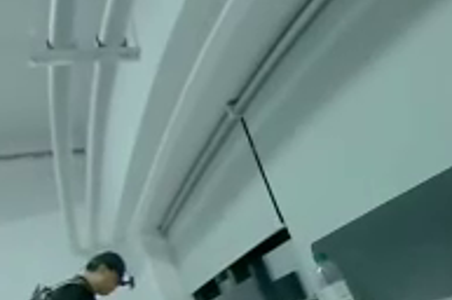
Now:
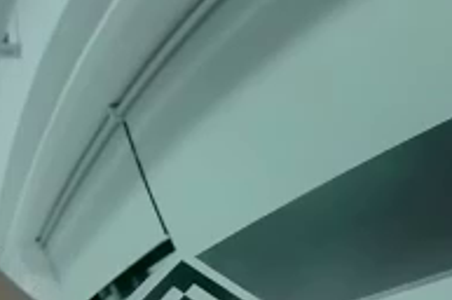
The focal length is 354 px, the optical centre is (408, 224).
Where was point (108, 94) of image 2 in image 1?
[227, 92]
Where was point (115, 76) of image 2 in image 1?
[234, 74]
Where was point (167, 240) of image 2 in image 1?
[283, 228]
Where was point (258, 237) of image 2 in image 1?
[379, 224]
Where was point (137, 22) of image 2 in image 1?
[252, 21]
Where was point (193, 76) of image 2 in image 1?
[308, 70]
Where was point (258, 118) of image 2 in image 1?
[374, 108]
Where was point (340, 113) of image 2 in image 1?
out of view
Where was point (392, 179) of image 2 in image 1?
out of view
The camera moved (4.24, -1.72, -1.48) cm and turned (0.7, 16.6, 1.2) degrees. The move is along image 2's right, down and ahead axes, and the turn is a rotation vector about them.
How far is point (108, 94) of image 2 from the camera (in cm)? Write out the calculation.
In image 1: (227, 92)
Lens distortion: too large to triangulate
Depth by eye ≈ 114.4 cm
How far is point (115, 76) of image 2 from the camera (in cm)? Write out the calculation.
In image 1: (234, 74)
Lens distortion: too large to triangulate
Depth by eye ≈ 107.4 cm
